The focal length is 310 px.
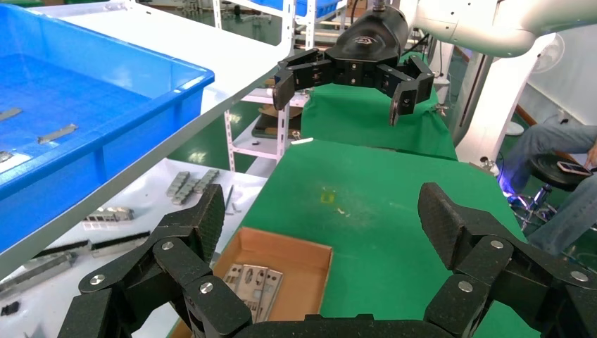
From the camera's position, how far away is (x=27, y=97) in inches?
15.54

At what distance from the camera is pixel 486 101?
69.22 inches

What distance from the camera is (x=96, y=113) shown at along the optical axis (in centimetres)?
40.2

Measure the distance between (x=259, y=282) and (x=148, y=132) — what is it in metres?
0.301

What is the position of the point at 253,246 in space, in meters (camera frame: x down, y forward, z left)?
(0.142, 0.588, 0.087)

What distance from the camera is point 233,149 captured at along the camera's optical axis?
181.3cm

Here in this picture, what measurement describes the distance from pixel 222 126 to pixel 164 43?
1.945m

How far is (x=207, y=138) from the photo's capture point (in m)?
2.408

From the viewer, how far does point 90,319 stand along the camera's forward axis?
8.0 cm

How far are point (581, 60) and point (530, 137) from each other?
1368mm

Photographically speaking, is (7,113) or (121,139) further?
(7,113)

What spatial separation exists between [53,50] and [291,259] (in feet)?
1.689

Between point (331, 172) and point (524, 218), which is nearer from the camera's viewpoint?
point (331, 172)

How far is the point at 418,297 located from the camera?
536mm

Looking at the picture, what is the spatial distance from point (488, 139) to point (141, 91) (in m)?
2.017

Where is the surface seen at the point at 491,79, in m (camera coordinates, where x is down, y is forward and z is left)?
(-0.526, 1.704, -1.076)

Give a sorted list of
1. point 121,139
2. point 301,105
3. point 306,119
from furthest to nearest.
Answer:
point 301,105
point 306,119
point 121,139

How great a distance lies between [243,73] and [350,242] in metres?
0.413

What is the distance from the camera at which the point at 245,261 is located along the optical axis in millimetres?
572

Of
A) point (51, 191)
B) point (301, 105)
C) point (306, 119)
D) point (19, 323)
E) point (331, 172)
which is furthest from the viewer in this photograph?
point (301, 105)

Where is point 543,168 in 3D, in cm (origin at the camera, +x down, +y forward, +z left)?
(-2.4, 173.2, -139.6)

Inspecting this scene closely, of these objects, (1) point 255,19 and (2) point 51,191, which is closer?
(2) point 51,191

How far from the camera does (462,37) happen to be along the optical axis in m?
0.526
